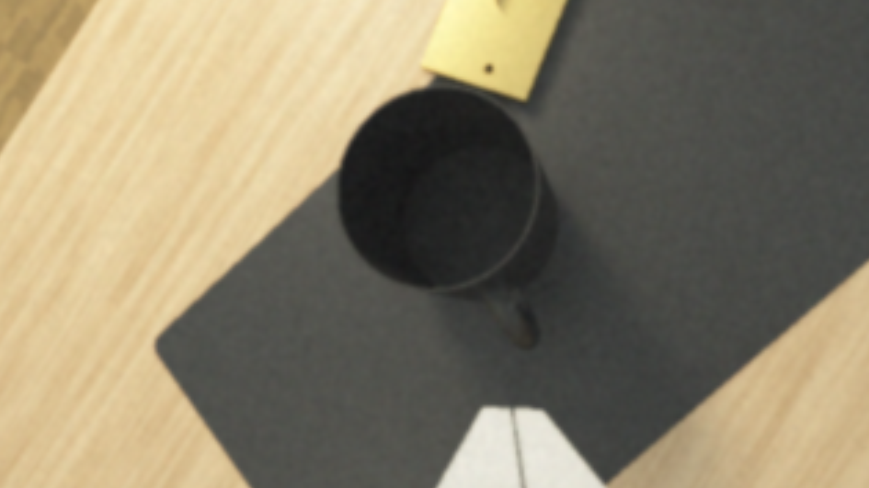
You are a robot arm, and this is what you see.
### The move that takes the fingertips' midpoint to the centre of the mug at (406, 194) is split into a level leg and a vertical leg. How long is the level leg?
About 84 mm

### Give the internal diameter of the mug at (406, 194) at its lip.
About 77 mm

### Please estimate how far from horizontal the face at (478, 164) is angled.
About 1 deg

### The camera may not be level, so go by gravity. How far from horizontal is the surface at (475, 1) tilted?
About 0 deg

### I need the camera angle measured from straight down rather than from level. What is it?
About 16 deg

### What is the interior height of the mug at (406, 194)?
About 92 mm

